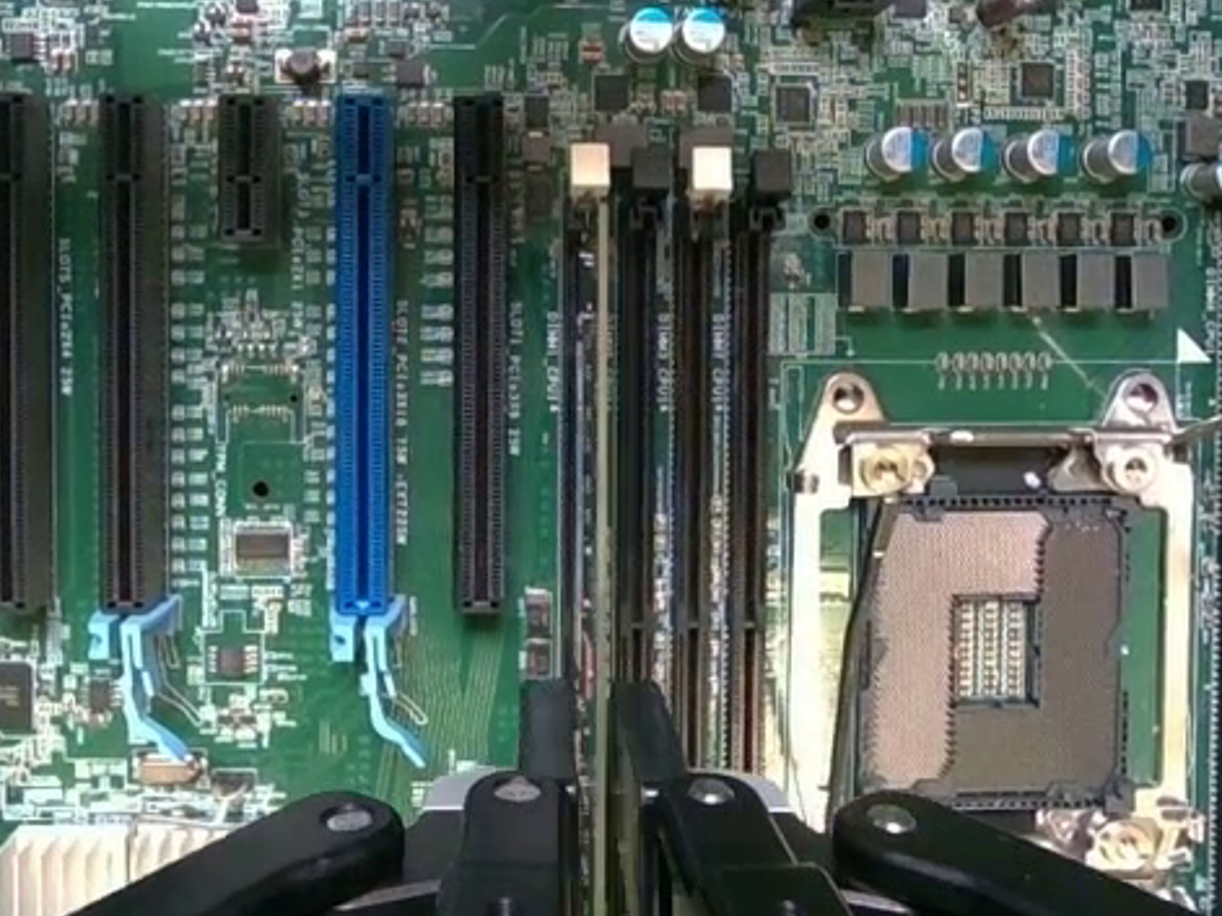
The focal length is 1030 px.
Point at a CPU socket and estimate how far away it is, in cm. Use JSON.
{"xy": [984, 644], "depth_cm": 18.9}
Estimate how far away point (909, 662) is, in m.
0.19
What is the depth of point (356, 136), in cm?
17.6
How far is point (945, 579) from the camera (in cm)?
18.8
